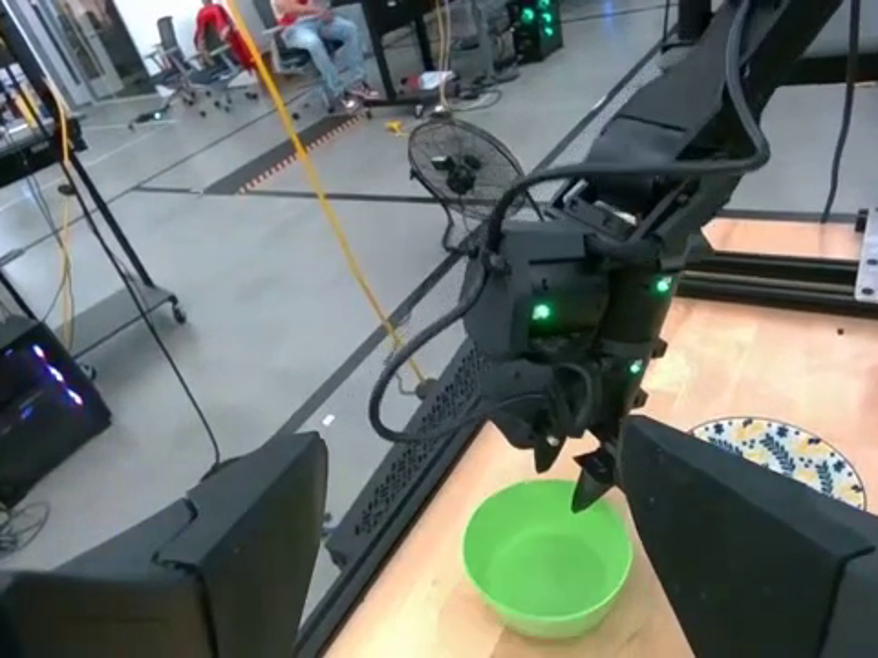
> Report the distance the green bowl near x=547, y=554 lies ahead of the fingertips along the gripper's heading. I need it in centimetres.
28.2 cm
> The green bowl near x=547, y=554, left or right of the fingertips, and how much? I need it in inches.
right 3.7 in
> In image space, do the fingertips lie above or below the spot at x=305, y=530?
above
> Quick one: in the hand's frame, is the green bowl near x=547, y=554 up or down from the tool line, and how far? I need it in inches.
down 10.4 in
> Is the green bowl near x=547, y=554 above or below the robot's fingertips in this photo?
below
